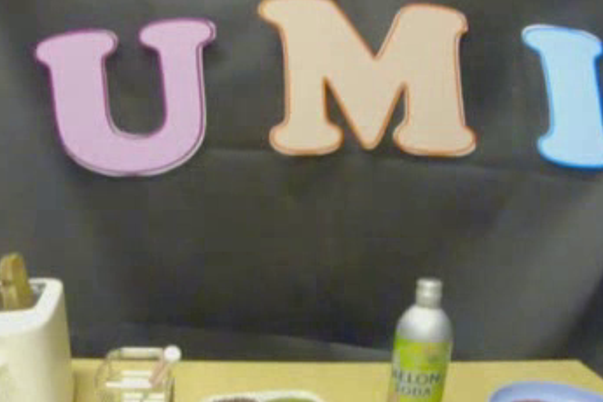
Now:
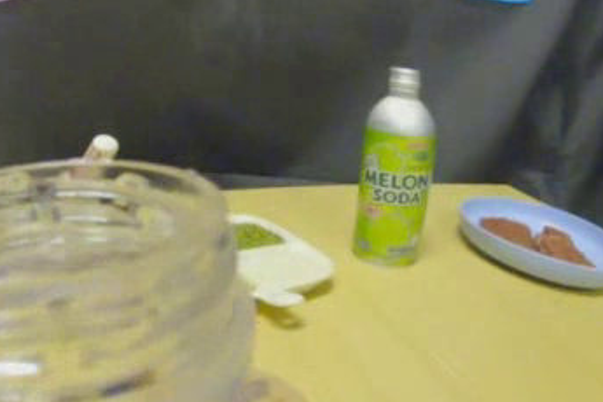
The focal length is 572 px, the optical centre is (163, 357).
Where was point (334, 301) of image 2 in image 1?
out of view
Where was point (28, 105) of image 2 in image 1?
[169, 270]
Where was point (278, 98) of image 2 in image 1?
[376, 276]
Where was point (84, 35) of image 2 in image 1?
[217, 216]
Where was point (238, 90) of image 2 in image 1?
[341, 268]
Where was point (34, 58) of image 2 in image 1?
[176, 232]
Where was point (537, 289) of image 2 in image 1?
out of view
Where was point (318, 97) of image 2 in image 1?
[411, 275]
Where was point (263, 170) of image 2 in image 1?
[358, 338]
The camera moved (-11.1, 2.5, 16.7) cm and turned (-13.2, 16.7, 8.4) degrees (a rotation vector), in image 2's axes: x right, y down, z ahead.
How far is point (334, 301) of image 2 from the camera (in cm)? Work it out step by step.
Same point in image 1: out of view, so can't triangulate
Depth by eye ≈ 42.9 cm
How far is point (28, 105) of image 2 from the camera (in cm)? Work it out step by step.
Same point in image 1: (169, 270)
Lens distortion: too large to triangulate
Depth by eye ≈ 65.1 cm
